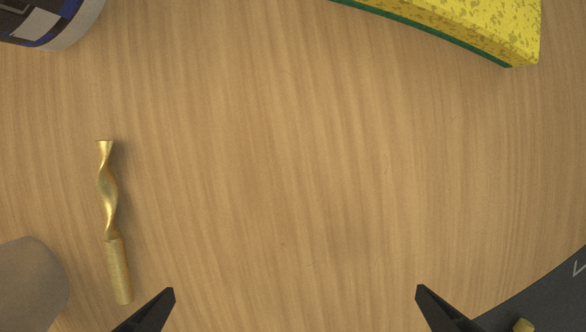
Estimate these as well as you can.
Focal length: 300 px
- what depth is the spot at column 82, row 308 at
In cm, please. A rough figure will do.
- From the lens, the spot at column 82, row 308 is about 13 centimetres away.
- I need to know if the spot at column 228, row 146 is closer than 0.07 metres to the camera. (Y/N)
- N
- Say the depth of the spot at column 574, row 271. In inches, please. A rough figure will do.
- Looking through the camera, the spot at column 574, row 271 is about 6 inches away.
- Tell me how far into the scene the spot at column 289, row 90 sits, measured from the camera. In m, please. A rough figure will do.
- The distance between the lens and the spot at column 289, row 90 is 0.12 metres.
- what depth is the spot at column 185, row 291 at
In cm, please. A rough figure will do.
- Relative to the camera, the spot at column 185, row 291 sits at a depth of 13 centimetres.
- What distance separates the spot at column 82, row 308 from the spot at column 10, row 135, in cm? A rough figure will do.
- The spot at column 82, row 308 and the spot at column 10, row 135 are 11 centimetres apart.
